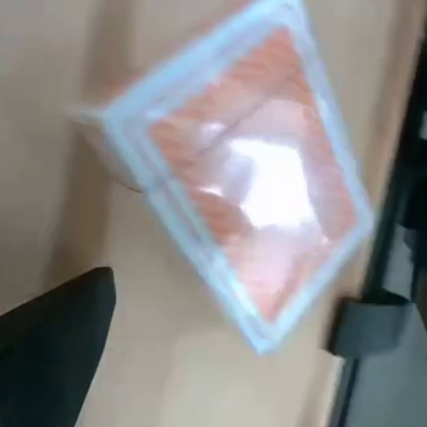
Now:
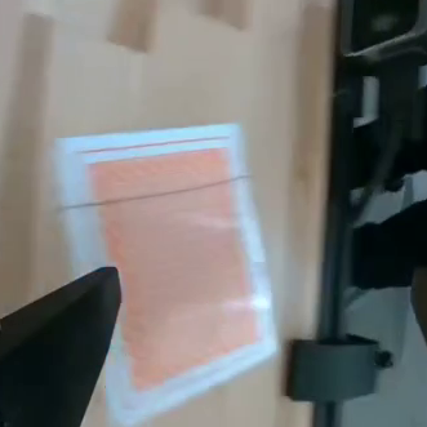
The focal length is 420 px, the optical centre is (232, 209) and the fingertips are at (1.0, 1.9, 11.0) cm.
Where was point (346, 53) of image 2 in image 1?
out of view
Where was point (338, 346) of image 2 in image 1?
[378, 306]
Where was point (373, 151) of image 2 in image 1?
out of view
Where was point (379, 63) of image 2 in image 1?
out of view
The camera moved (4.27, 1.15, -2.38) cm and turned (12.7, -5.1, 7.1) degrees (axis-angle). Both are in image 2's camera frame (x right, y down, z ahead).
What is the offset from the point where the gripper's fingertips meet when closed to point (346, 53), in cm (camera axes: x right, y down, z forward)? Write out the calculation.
In image 1: out of view, so can't triangulate
Depth by eye ≈ 20.7 cm
Right of the camera = (x − centre x) × depth / focal length = (346 − 232) × 20.7 / 420 = 5.6 cm
Down from the camera = (y − centre y) × depth / focal length = (53 − 209) × 20.7 / 420 = -7.7 cm
From the fingertips = (right, down, depth) − fingertips = (5.6, -7.7, 20.7) − (1.0, 1.9, 11.0) = (4.6, -9.6, 9.7) cm
Is that point where the fingertips would close? no
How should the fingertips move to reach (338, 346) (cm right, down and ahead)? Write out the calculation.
In image 1: (378, 306)
Lens distortion: small
Without the rotation = (378, 306) rotated by (-12.7, 5.1, -7.1) degrees = (453, 393)
Disparity in x = 453 − 338 = 115 px
Pixels from centre = 453 − 232 = 221 px
Depth = (focal length × move right − pixels from centre × move ahead) / disparity = (420 × 4.27 − 221 × (-2.38)) / 115 = (1793.4 − (-525.98)) / 115 = 2319.38 / 115 = 20.2 cm
Right of the camera = (x − centre x) × depth / focal length = (338 − 232) × 20.2 / 420 = 5.1 cm
Down from the camera = (y − centre y) × depth / focal length = (346 − 209) × 20.2 / 420 = 6.6 cm
From the fingertips = (right, down, depth) − fingertips = (5.1, 6.6, 20.2) − (1.0, 1.9, 11.0) = (4.1, 4.7, 9.2) cm
Is that point where the fingertips would close? no
